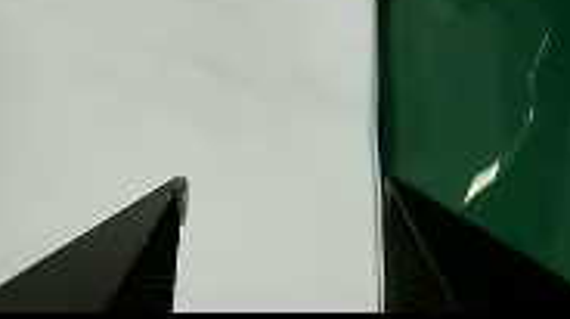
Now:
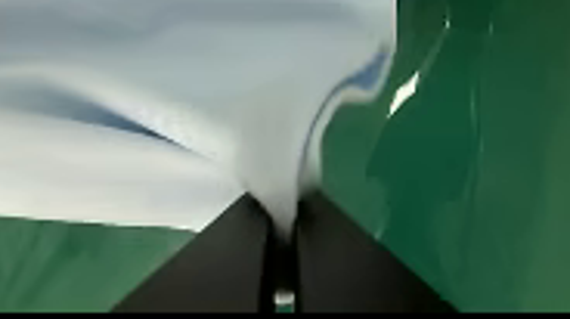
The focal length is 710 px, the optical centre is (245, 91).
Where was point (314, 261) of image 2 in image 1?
on the gripper
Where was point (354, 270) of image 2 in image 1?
on the gripper
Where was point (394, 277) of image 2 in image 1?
on the gripper
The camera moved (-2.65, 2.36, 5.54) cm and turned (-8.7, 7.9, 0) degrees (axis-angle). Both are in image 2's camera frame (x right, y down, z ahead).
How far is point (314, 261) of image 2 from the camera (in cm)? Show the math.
Match in image 1: it moves with the camera, so can't triangulate
Estimated depth ≈ 12.3 cm
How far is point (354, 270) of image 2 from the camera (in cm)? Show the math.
Match in image 1: it moves with the camera, so can't triangulate
Estimated depth ≈ 11.6 cm
